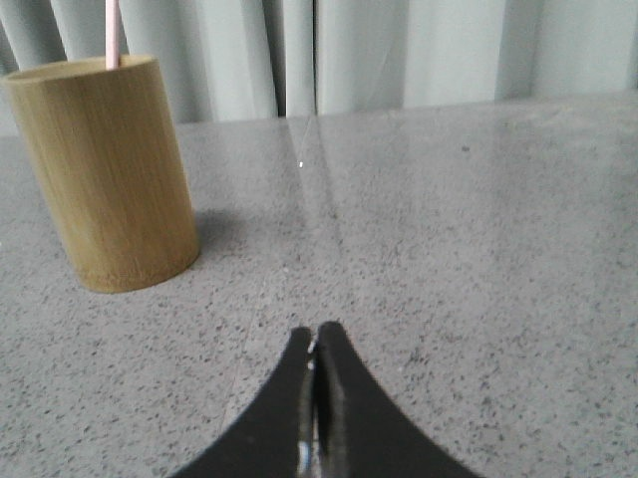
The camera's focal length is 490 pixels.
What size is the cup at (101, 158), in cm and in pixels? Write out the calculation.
Real size: about 14.5 cm
Edges: (77, 60), (134, 288)
Size in the image = sqrt((134 - 77)^2 + (288 - 60)^2) = 235 px
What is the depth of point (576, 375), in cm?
20.9
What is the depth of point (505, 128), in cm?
53.1
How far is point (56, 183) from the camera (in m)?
0.268
